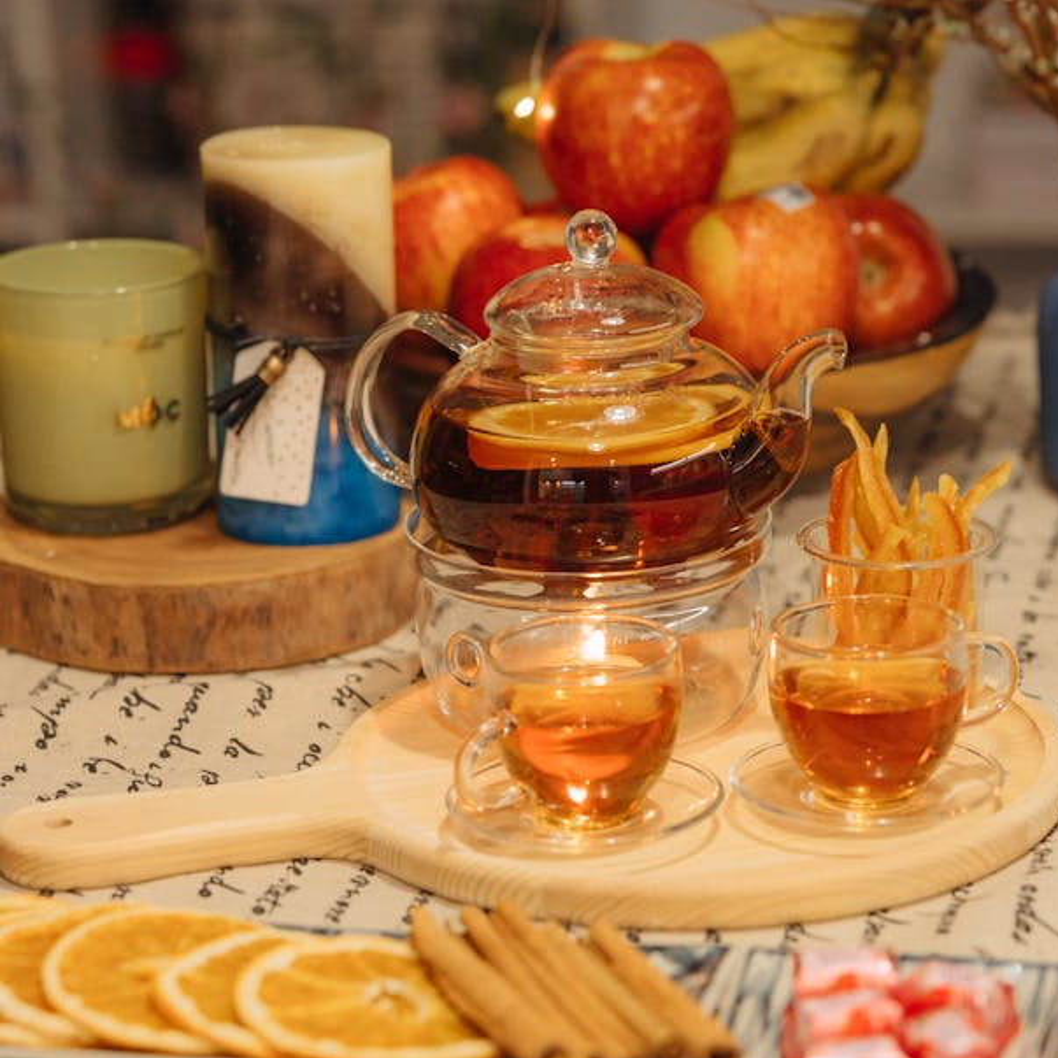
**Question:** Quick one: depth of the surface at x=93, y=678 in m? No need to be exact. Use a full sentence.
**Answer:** The image puts the surface at x=93, y=678 at a depth of 1.5 meters.

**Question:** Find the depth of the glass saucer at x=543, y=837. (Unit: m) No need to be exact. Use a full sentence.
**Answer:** The glass saucer at x=543, y=837 is at a depth of 1.3 meters.

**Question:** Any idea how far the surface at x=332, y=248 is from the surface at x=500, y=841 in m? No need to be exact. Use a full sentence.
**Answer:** The vector from the surface at x=332, y=248 to the surface at x=500, y=841 has a length of 0.3 meters.

